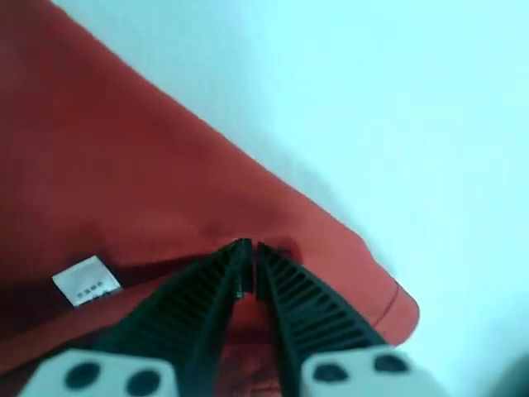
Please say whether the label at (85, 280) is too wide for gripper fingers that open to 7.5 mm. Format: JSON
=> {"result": true}
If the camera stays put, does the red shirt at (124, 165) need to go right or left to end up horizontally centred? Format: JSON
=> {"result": "right"}
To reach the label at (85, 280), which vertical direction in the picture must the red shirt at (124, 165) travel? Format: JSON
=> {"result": "down"}
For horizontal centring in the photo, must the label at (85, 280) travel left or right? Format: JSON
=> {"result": "right"}
